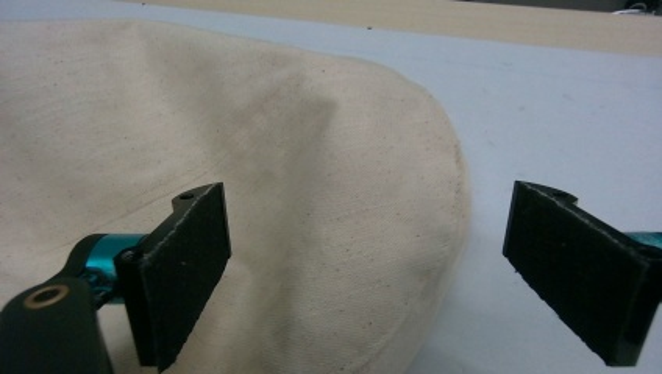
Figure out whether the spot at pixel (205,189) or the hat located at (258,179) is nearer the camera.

The spot at pixel (205,189)

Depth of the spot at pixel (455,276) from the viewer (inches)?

5.2 in

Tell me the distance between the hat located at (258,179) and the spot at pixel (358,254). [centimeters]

5.2 cm

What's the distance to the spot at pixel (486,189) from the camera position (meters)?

0.151 m

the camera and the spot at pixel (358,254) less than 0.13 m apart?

Yep

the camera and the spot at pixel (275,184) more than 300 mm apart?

Nope

